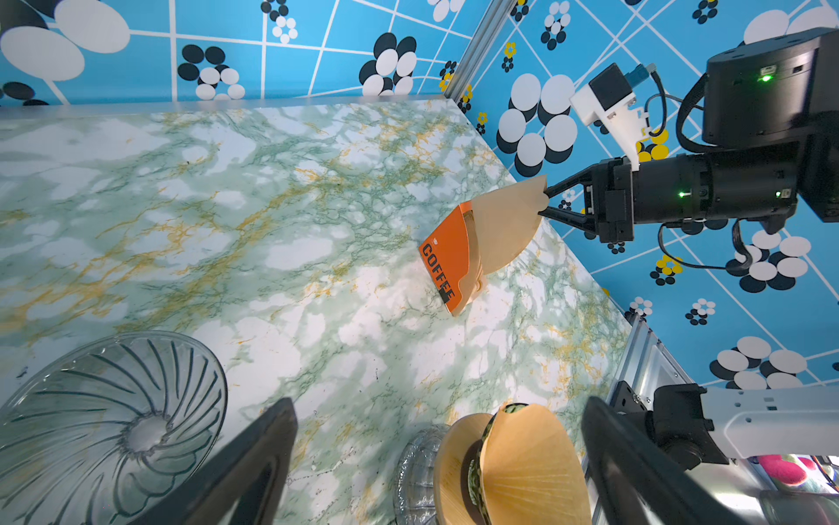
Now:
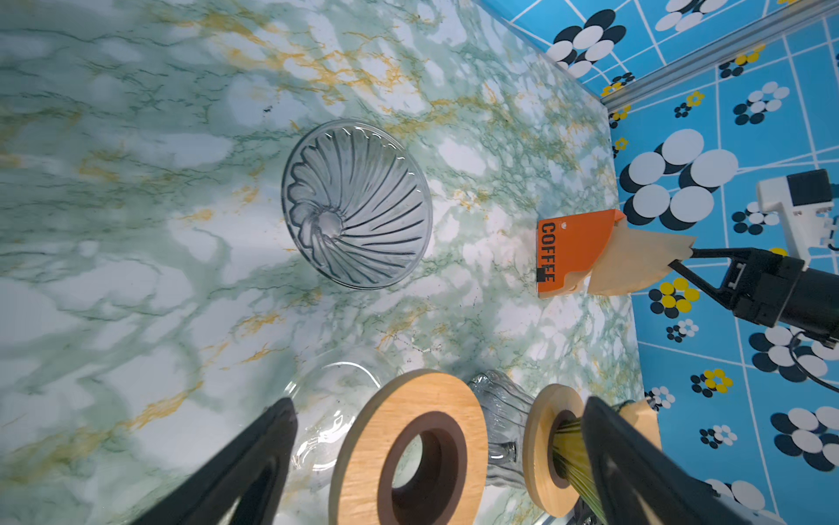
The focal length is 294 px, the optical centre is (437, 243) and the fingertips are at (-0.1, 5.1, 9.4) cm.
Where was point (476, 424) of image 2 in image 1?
out of view
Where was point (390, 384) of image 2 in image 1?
out of view
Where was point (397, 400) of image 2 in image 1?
out of view
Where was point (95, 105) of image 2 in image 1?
out of view
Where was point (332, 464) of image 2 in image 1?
out of view
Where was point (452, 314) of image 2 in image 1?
[354, 406]
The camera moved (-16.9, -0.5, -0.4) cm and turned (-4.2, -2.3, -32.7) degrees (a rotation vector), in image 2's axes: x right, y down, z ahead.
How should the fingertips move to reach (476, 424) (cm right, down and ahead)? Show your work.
Same point in image 1: out of view, so can't triangulate
Depth by eye ≈ 18.8 cm
Right of the camera ≈ 2.5 cm
Down from the camera ≈ 10.9 cm
From the fingertips = (right, down, depth) − fingertips = (2.5, 10.9, 18.8) − (-0.1, 5.1, 9.4) = (2.6, 5.8, 9.4) cm
Is that point where the fingertips would close? no
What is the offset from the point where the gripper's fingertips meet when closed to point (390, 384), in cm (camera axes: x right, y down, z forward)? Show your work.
Same point in image 1: out of view, so can't triangulate
Depth by eye ≈ 16.1 cm
Right of the camera ≈ -2.6 cm
Down from the camera ≈ 7.3 cm
From the fingertips = (right, down, depth) − fingertips = (-2.6, 7.3, 16.1) − (-0.1, 5.1, 9.4) = (-2.5, 2.2, 6.7) cm
Is that point where the fingertips would close? no
